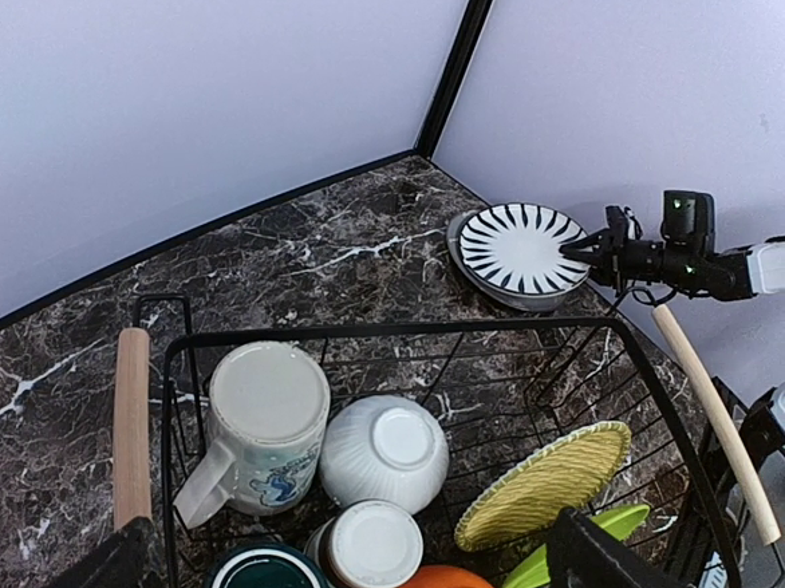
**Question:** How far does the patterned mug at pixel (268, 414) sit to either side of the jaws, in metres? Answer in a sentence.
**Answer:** For the fingers to line up with the patterned mug at pixel (268, 414), the hand should shift 0.048 metres to the left.

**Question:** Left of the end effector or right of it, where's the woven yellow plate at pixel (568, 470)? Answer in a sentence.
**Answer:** The woven yellow plate at pixel (568, 470) is positioned to the gripper's right.

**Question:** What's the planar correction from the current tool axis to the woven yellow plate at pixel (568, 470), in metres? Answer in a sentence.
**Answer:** To line the gripper up with the woven yellow plate at pixel (568, 470) in its own frame, it should move 0.195 metres to the right and 0.194 metres down.

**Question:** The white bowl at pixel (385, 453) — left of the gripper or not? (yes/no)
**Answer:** no

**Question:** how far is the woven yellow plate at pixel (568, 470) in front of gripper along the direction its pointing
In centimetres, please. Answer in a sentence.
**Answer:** The approach depth from the fingertips to the woven yellow plate at pixel (568, 470) is about 20.4 centimetres.

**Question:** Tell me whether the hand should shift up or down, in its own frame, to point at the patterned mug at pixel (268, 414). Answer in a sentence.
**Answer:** For pointing at the patterned mug at pixel (268, 414), the required vertical shift in the tool frame is down.

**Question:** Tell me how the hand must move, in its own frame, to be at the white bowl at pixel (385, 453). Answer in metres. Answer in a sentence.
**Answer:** Using the gripper's own axes, the move from the fingertips to the white bowl at pixel (385, 453) is 0.028 metres to the right, 0.160 metres down and 0.204 metres forward.

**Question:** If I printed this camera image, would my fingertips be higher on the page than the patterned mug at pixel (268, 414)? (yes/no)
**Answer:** No.

